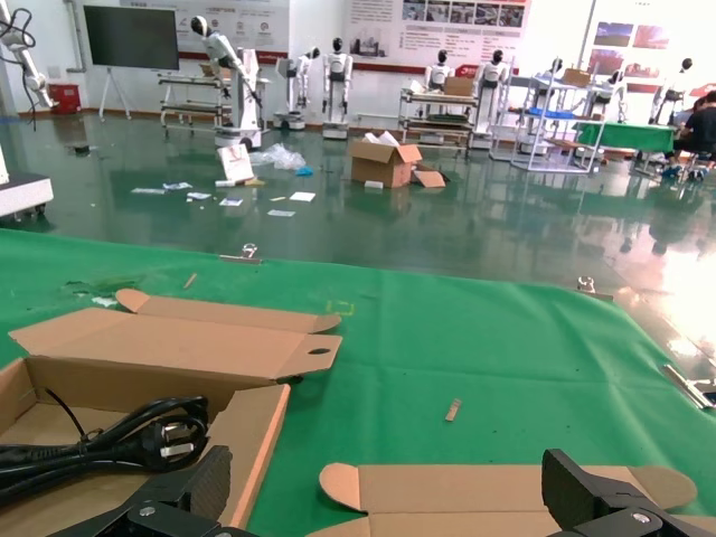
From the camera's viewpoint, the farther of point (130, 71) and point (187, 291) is point (130, 71).
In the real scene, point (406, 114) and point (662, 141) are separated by 2.9 m, point to point.
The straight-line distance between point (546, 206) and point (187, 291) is 3.7 m.
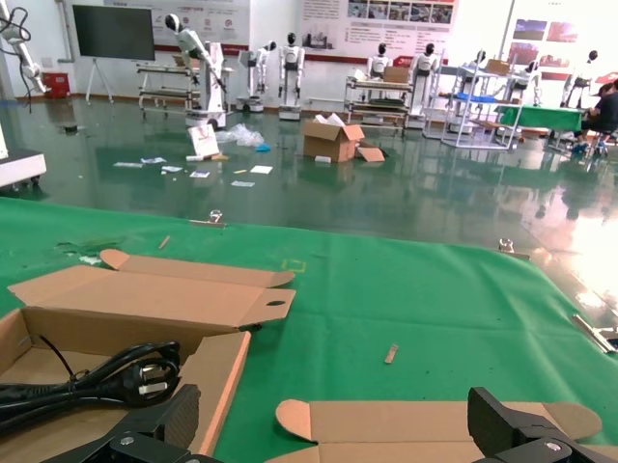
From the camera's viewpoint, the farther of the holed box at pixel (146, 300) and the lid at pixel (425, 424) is the holed box.
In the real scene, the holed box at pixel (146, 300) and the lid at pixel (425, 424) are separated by 0.3 m, point to point.
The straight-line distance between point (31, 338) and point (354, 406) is 0.4 m.
